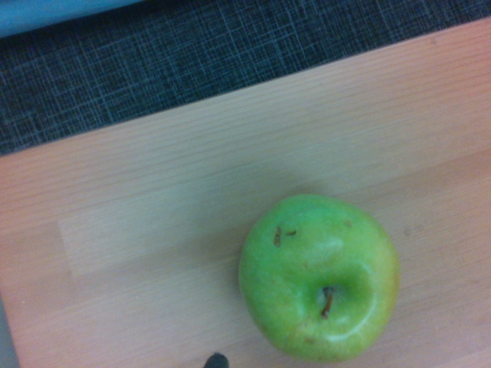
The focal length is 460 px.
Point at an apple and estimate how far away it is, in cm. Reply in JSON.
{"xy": [318, 276], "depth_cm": 17.2}
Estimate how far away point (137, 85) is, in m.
0.631
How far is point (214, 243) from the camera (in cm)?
21.2
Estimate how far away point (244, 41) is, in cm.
64.1
